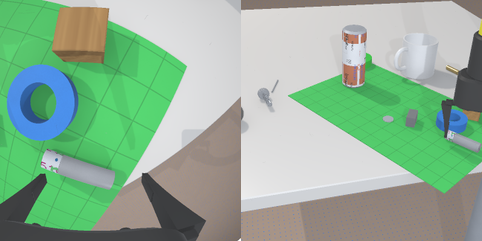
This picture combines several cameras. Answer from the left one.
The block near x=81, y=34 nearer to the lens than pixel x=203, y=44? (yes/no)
yes
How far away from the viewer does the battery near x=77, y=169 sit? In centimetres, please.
11.1
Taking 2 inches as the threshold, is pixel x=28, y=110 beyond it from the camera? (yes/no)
yes
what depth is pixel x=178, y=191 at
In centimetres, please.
111.2
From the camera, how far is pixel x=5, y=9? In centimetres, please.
8.9
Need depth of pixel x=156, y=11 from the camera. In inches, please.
4.5
